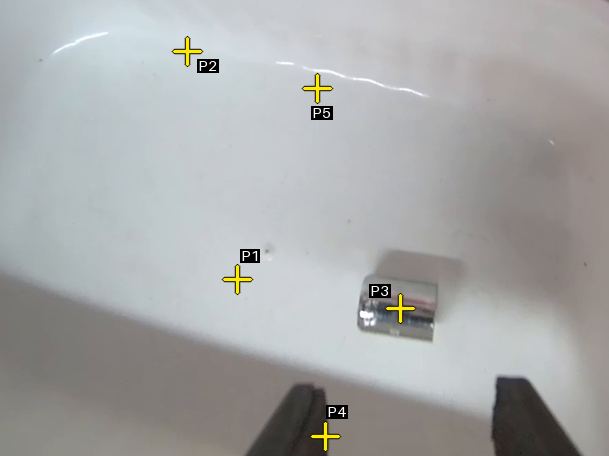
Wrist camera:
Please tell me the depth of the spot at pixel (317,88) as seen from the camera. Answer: About 17.1 centimetres
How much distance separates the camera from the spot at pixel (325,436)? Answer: About 11.1 centimetres
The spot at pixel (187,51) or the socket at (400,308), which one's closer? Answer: The socket at (400,308)
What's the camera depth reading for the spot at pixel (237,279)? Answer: About 18.3 centimetres
